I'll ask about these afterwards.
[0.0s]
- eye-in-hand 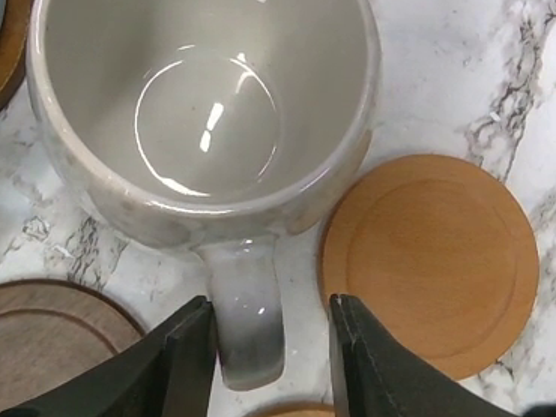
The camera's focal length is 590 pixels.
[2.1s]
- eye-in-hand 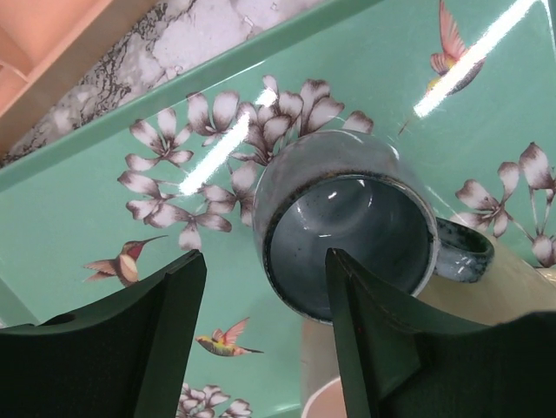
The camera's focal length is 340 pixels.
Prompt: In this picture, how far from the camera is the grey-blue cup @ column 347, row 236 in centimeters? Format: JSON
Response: {"estimate_cm": 23.1}

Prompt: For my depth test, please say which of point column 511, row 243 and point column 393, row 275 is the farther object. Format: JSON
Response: {"estimate": "point column 511, row 243"}

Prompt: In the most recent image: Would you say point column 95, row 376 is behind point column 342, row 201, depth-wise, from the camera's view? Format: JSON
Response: {"estimate": false}

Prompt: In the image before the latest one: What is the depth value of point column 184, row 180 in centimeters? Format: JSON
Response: {"estimate_cm": 21.4}

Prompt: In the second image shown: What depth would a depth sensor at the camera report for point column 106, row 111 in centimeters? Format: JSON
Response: {"estimate_cm": 22.5}

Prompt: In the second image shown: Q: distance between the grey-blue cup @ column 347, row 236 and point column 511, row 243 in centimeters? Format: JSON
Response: {"estimate_cm": 12.3}

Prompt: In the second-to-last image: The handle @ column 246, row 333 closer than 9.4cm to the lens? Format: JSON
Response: {"estimate": false}

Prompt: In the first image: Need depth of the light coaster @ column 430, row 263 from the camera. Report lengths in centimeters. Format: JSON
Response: {"estimate_cm": 22.7}

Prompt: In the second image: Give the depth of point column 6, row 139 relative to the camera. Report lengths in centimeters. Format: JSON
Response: {"estimate_cm": 21.9}

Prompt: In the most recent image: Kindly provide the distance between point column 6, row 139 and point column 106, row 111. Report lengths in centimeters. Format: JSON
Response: {"estimate_cm": 6.6}

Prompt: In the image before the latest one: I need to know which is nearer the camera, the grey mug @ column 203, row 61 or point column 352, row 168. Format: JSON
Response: {"estimate": "point column 352, row 168"}

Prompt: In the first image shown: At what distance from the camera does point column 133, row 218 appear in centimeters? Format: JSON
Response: {"estimate_cm": 13.7}

